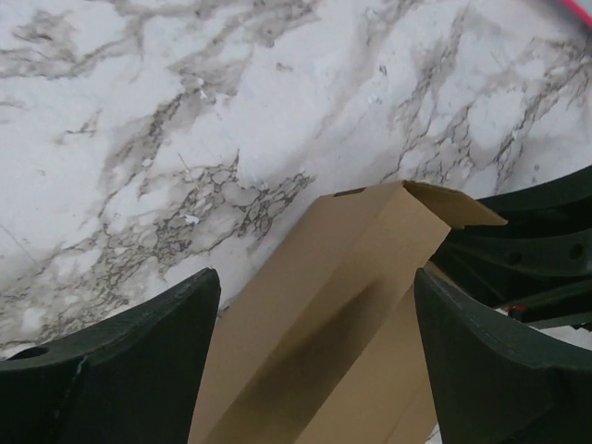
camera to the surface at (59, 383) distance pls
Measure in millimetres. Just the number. 65
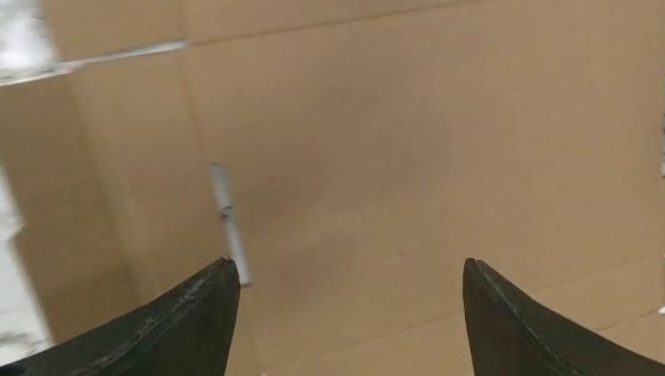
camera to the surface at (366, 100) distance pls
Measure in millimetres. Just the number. 205
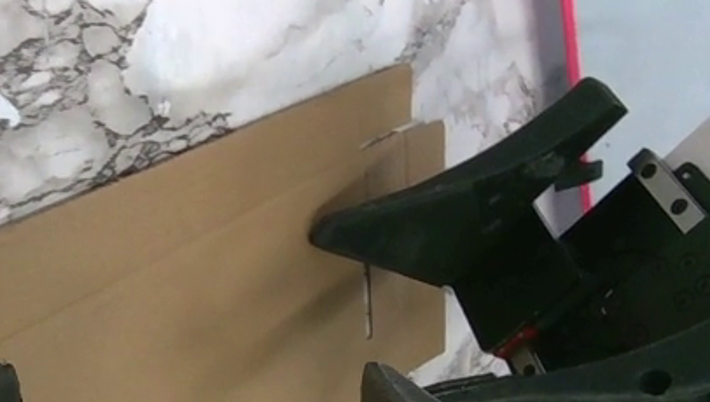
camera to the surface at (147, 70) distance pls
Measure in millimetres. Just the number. 218
